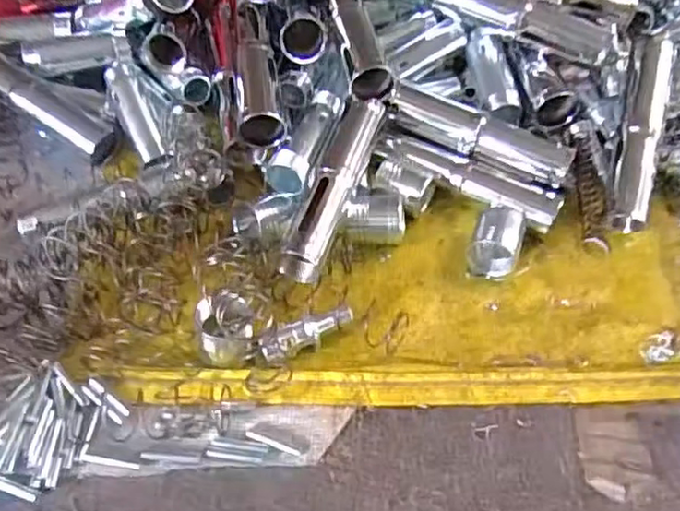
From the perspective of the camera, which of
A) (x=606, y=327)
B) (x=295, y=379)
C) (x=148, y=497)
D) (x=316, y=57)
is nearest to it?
(x=148, y=497)

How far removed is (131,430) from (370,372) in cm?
12.2

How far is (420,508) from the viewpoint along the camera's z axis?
296 millimetres

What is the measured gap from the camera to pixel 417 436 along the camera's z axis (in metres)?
0.318

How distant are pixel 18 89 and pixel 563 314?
366mm

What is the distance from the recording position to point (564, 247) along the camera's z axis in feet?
1.294

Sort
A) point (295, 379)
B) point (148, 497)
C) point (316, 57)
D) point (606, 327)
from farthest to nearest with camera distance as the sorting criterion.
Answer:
point (316, 57), point (606, 327), point (295, 379), point (148, 497)

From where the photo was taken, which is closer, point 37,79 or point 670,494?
point 670,494

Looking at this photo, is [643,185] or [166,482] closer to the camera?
[166,482]

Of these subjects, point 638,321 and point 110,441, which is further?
point 638,321

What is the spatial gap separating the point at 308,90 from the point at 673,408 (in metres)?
0.285

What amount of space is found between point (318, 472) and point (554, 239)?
20.8 centimetres

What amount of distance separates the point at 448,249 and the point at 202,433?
182 millimetres

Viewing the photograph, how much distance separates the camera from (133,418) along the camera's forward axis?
314 millimetres

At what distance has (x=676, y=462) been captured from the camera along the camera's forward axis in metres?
0.312

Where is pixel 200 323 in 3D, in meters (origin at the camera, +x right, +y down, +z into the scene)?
(-0.071, 0.035, 0.322)

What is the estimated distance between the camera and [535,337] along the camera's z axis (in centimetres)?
35.3

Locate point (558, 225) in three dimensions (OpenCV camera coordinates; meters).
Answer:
(0.139, -0.019, 0.403)

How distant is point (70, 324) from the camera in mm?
335

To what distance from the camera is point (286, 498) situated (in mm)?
296

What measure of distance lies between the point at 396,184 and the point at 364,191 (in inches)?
0.81

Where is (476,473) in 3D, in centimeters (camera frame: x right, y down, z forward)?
(6.6, 10.6, 30.8)

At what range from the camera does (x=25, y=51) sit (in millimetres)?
424
